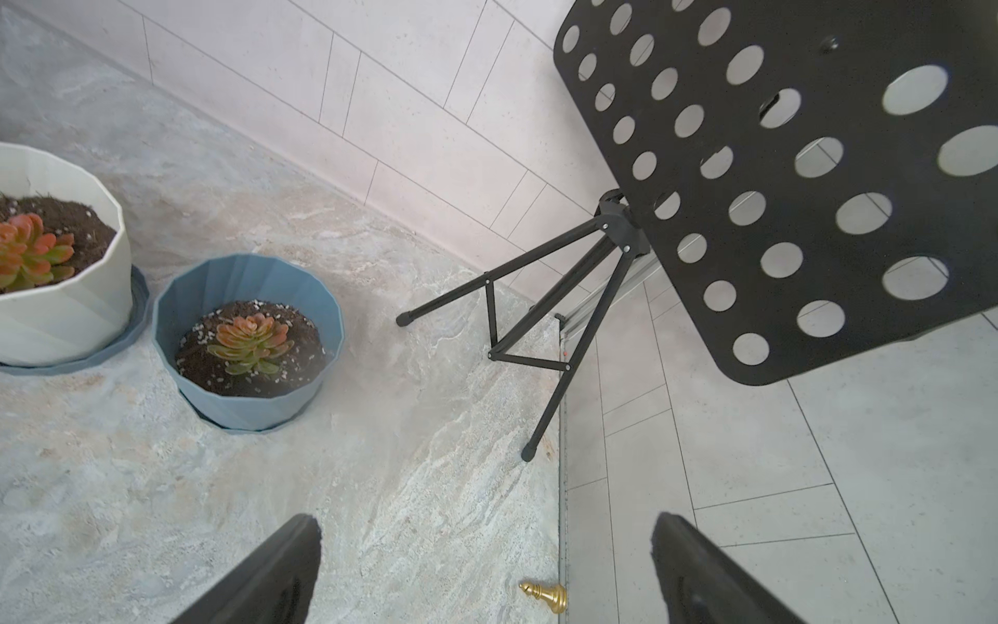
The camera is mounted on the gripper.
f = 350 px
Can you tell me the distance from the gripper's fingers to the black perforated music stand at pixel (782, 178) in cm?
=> roughly 29.0 cm
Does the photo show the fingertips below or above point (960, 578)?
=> above
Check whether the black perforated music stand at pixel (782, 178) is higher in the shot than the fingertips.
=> yes
